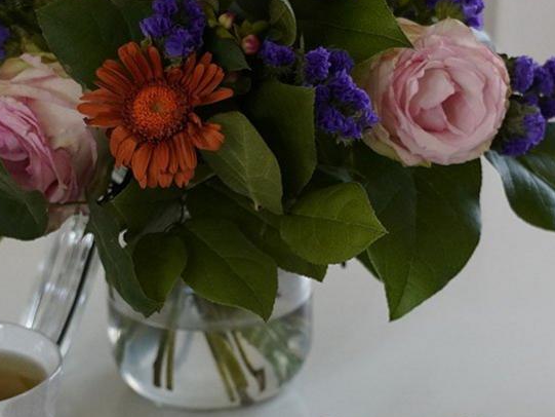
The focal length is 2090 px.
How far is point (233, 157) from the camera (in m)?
0.858
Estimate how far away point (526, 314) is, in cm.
114.5
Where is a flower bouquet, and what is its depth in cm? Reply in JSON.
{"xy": [222, 102], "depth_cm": 88.4}
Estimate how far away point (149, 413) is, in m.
1.035
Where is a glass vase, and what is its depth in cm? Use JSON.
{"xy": [210, 348], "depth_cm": 102.1}
